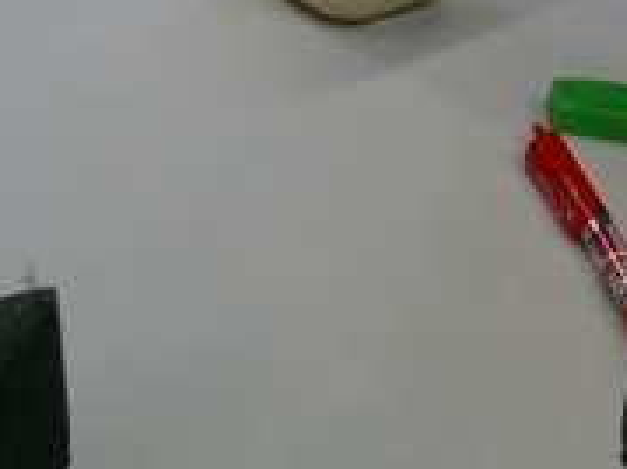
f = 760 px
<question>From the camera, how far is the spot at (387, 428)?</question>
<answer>~193 mm</answer>
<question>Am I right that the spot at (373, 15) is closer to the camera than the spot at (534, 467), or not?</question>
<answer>no</answer>
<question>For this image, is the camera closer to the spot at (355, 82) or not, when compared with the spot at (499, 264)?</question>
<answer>no</answer>
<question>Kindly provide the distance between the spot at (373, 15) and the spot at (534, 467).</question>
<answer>~238 mm</answer>
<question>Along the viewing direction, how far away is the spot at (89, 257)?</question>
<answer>~227 mm</answer>
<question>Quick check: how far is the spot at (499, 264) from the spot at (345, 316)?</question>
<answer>~58 mm</answer>
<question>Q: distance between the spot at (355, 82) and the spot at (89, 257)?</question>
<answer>~146 mm</answer>
